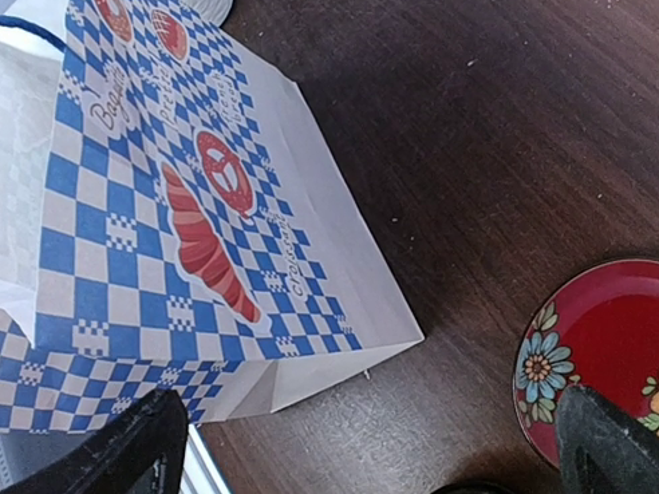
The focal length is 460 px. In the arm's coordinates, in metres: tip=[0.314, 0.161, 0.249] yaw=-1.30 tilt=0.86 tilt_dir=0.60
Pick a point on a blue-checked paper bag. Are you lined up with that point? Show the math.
Blue-checked paper bag: pixel (161, 230)
Where the gripper would land if it went straight down: (490, 371)
Gap right in the picture ≈ -0.080 m
Gap up in the picture ≈ 0.056 m
Picture right, in the arm's axes = (cos(yaw), sin(yaw)) = (cos(-1.30), sin(-1.30)) = (0.267, -0.964)
Picture up, in the arm's axes = (-sin(yaw), cos(yaw)) = (0.964, 0.267)
Move = gap right × picture right + gap up × picture up = -0.080 × (0.267, -0.964) + 0.056 × (0.964, 0.267) = (0.033, 0.092) m
New position = tip + move = (0.314, 0.161) + (0.033, 0.092) = (0.347, 0.253) m
Distance to move = √(0.033² + 0.092²) = 0.098 m
Lined up (within 0.02 m)? 0.098 ≥ 0.02, so no
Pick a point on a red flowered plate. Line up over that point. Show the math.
Red flowered plate: pixel (634, 331)
Where the gripper would land if it went straight down: (490, 371)
Gap right in the picture ≈ 0.105 m
Gap up in the picture ≈ 0.015 m
Picture right, in the arm's axes = (cos(yaw), sin(yaw)) = (cos(-1.30), sin(-1.30)) = (0.267, -0.964)
Picture up, in the arm's axes = (-sin(yaw), cos(yaw)) = (0.964, 0.267)
Move = gap right × picture right + gap up × picture up = 0.105 × (0.267, -0.964) + 0.015 × (0.964, 0.267) = (0.042, -0.097) m
New position = tip + move = (0.314, 0.161) + (0.042, -0.097) = (0.356, 0.064) m
Distance to move = √(0.042² + (-0.097)²) = 0.106 m
Lined up to begin with (within 0.02 m)? 0.106 ≥ 0.02, so no
